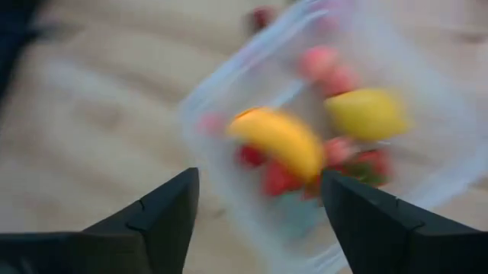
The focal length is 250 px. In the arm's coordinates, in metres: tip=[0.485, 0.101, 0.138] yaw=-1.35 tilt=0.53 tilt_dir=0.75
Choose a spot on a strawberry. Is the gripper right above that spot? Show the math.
Strawberry: pixel (252, 157)
Going straight down, the gripper lands at: (292, 170)
Gap right in the image ≈ -0.036 m
Gap up in the image ≈ 0.011 m
Image right, in the arm's axes = (cos(yaw), sin(yaw)) = (cos(-1.35), sin(-1.35)) = (0.219, -0.976)
Image up, in the arm's axes = (-sin(yaw), cos(yaw)) = (0.976, 0.219)
Move = gap right * image right + gap up * image up = -0.036 * (0.219, -0.976) + 0.011 * (0.976, 0.219) = (0.003, 0.038) m
Goal = tip + move = (0.485, 0.101) + (0.003, 0.038) = (0.488, 0.139) m
Distance to move = sqrt(0.003^2 + 0.038^2) = 0.038 m
Lined up (within 0.02 m)? 0.038 >= 0.02, so no
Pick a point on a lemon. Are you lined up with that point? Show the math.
Lemon: pixel (367, 111)
Going straight down, the gripper lands at: (292, 170)
Gap right in the image ≈ 0.062 m
Gap up in the image ≈ 0.049 m
Image right, in the arm's axes = (cos(yaw), sin(yaw)) = (cos(-1.35), sin(-1.35)) = (0.219, -0.976)
Image up, in the arm's axes = (-sin(yaw), cos(yaw)) = (0.976, 0.219)
Move = gap right * image right + gap up * image up = 0.062 * (0.219, -0.976) + 0.049 * (0.976, 0.219) = (0.061, -0.050) m
Goal = tip + move = (0.485, 0.101) + (0.061, -0.050) = (0.546, 0.051) m
Distance to move = sqrt(0.061^2 + (-0.050)^2) = 0.079 m
Lined up (within 0.02 m)? 0.079 >= 0.02, so no
